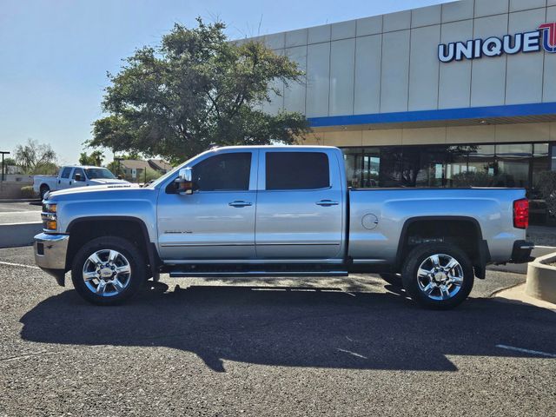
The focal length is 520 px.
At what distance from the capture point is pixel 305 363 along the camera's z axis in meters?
4.68

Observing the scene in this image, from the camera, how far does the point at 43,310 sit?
21.0ft

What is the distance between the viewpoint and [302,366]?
15.2 ft

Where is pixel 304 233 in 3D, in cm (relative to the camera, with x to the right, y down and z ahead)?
(34, 32, 680)

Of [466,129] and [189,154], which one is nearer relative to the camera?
[189,154]

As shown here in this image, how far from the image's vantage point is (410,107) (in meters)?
17.8

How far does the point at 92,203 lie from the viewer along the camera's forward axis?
670cm

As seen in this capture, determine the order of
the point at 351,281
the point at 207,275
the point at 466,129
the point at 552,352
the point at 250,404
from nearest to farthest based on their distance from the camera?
the point at 250,404, the point at 552,352, the point at 207,275, the point at 351,281, the point at 466,129

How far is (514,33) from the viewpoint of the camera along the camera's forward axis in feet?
52.3

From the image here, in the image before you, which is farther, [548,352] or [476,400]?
[548,352]

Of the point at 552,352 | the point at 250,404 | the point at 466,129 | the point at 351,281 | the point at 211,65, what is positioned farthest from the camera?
the point at 466,129

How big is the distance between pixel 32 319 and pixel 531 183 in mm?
15767

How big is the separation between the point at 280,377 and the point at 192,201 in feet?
10.0

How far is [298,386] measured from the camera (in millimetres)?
4172

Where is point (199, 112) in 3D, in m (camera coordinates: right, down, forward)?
(-2.26, -2.76, 15.05)

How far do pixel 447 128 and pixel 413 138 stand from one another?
1236 mm

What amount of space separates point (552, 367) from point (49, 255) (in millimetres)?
5761

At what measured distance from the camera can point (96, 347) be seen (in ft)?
16.5

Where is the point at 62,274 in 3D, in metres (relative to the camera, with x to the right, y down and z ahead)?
(-2.78, 0.86, 6.75)

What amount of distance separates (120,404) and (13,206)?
2456 cm

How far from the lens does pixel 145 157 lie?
18.1 meters

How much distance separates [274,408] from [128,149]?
14.6 m

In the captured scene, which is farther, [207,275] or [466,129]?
[466,129]
